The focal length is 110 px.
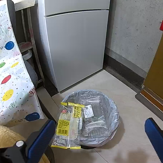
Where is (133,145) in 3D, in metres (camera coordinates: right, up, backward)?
(0.317, -0.405, -0.568)

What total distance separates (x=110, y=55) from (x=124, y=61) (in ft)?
0.53

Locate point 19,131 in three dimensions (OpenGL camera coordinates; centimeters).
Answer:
(-46.0, -34.0, -64.5)

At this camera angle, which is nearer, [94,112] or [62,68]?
[94,112]

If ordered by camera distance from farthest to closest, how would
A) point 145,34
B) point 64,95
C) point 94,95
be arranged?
point 64,95
point 145,34
point 94,95

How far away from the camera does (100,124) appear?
425 mm

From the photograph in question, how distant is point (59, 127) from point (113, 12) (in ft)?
3.00

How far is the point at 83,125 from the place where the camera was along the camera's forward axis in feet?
1.43

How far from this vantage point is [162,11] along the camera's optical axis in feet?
1.54

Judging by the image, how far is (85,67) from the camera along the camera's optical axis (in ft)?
3.07

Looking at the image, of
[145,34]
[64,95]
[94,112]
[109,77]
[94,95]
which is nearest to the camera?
[94,112]

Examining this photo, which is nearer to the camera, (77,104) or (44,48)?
(77,104)

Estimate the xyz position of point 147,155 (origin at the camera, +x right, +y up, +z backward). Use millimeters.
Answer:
(401, -467, -498)

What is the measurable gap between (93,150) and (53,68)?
1.916 ft

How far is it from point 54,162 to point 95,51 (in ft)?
2.84

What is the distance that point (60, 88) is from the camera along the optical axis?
0.89 meters

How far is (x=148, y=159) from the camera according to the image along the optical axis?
473 mm

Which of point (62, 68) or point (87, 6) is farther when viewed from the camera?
point (62, 68)

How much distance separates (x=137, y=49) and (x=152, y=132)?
85.4cm

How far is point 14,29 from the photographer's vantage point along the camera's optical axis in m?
0.46

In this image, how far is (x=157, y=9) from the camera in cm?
48.9

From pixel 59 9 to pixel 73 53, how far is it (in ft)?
1.09

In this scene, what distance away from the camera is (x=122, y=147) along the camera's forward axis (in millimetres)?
566
